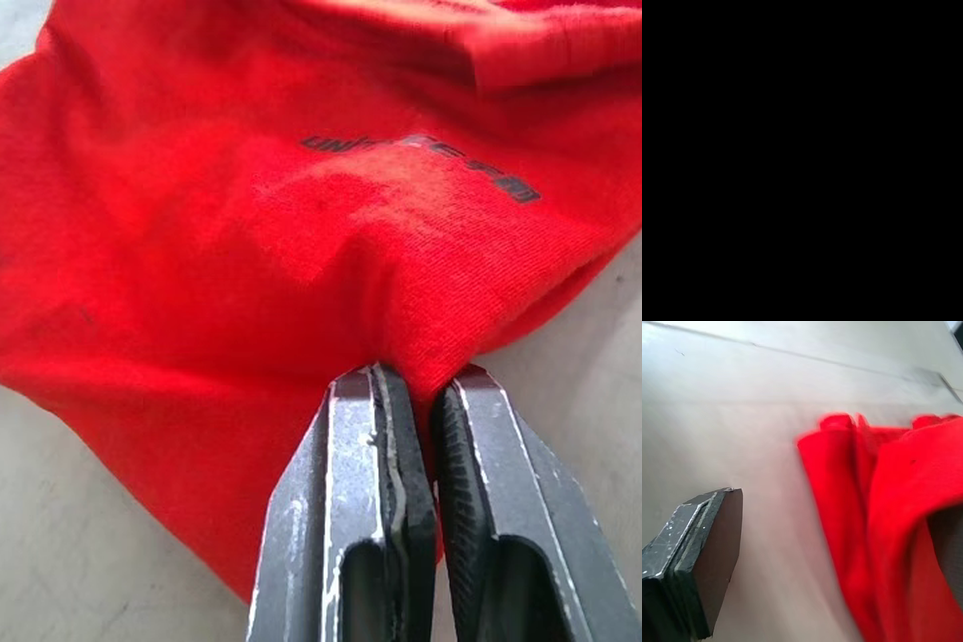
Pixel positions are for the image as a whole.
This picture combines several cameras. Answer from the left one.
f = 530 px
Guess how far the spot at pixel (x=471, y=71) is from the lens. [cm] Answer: It's about 15.3 cm away.
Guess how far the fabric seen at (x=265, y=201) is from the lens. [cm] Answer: 13.5 cm, roughly.
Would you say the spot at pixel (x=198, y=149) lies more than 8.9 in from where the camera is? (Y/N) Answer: N
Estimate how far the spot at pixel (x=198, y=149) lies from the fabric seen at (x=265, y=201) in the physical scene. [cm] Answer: roughly 5.0 cm
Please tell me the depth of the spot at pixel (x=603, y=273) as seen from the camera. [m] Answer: It's about 0.138 m away.
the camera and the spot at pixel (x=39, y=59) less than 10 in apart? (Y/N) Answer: Y
